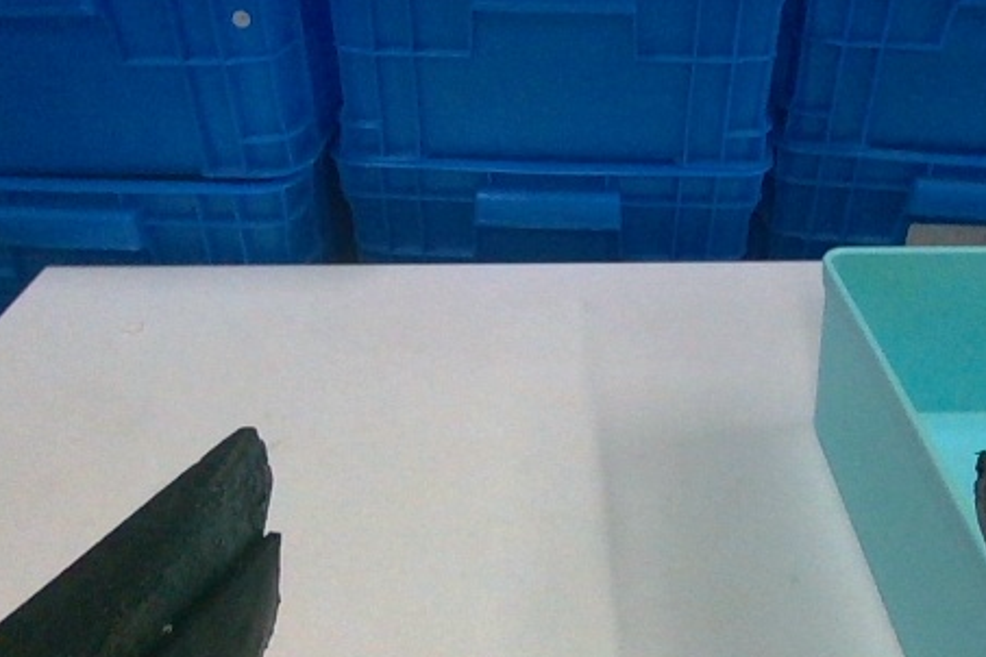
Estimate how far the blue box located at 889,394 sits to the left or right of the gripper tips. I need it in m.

Approximately 0.121m right.

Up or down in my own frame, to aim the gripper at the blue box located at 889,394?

The gripper should go down.

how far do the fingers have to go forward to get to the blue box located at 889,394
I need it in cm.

Approx. 18.8cm.

